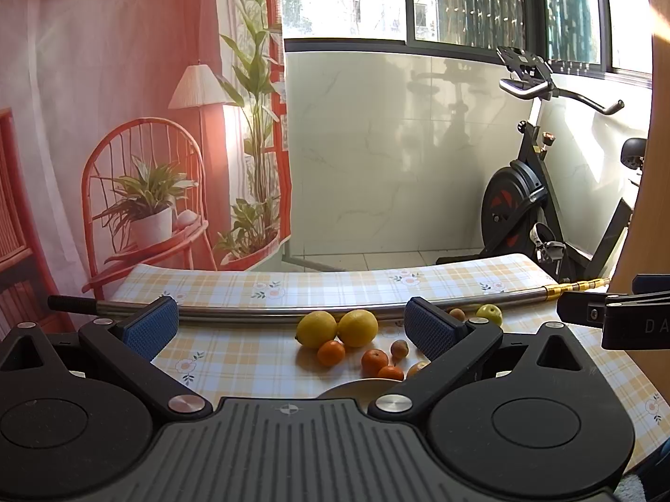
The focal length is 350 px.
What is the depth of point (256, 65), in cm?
115.0
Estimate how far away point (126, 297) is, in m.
0.635
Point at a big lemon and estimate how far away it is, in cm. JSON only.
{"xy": [357, 326], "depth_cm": 49.1}
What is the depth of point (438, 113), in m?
1.503
